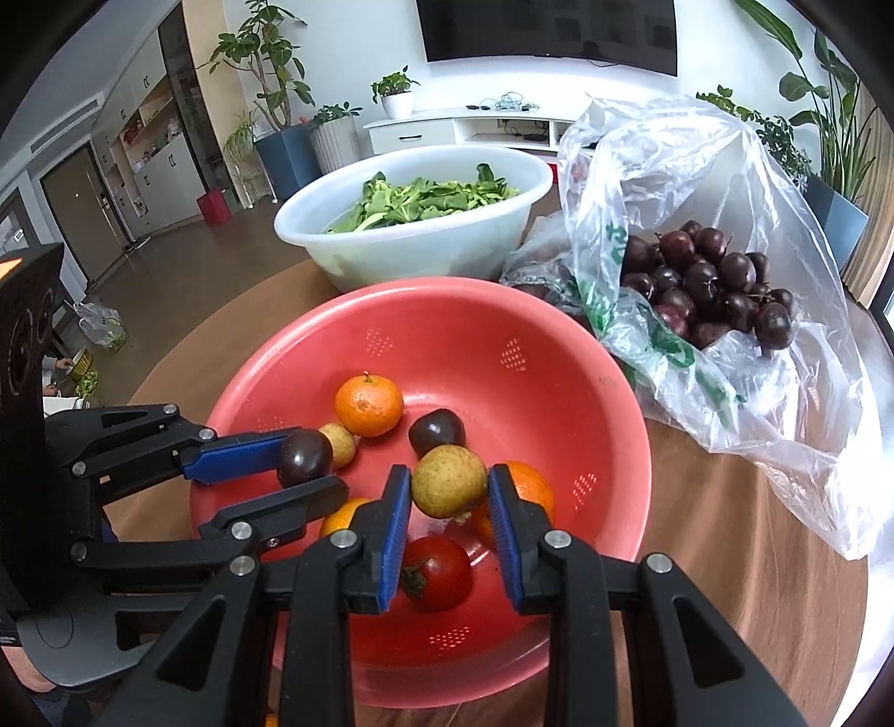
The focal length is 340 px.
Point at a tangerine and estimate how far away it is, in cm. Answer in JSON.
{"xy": [369, 406], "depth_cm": 16.9}
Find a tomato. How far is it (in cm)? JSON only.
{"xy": [436, 574], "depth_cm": 11.6}
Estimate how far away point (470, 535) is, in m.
0.149
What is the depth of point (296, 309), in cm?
28.4
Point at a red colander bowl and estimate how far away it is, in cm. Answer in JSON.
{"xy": [559, 336], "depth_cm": 14.9}
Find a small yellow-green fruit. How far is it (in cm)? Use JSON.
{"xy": [341, 443], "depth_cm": 16.9}
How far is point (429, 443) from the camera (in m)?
0.165
